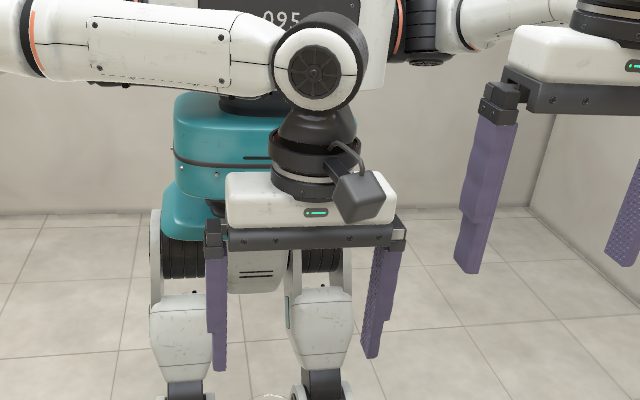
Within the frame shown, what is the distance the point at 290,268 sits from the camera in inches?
41.20

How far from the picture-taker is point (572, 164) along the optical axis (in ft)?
8.545

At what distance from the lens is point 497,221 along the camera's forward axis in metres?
2.776

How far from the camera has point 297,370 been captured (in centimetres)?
171.1

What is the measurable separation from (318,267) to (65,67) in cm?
73.8

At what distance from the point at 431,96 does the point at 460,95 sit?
148 millimetres

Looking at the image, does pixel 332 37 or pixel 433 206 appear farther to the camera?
pixel 433 206

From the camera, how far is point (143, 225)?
7.923 feet

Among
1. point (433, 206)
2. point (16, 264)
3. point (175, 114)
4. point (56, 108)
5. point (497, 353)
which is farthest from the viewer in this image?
point (433, 206)

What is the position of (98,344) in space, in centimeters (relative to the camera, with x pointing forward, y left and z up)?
(173.2, 71.1, -46.4)

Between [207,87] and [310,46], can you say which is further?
[207,87]

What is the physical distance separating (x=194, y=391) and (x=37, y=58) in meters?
0.742

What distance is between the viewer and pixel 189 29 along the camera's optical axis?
1.182 feet

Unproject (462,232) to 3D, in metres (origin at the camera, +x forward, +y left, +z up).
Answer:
(0.408, -0.108, -0.025)

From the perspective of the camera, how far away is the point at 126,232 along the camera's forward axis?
2349mm

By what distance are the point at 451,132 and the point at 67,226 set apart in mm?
1830

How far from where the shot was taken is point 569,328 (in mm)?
2034

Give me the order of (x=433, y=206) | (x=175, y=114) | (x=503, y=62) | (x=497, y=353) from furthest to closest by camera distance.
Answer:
(x=433, y=206) → (x=503, y=62) → (x=497, y=353) → (x=175, y=114)

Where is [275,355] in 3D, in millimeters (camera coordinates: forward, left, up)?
(1761, 145, -508)

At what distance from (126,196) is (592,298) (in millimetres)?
2064

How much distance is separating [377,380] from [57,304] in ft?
3.716

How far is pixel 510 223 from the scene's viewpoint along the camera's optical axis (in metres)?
2.770

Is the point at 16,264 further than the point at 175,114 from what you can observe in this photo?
Yes
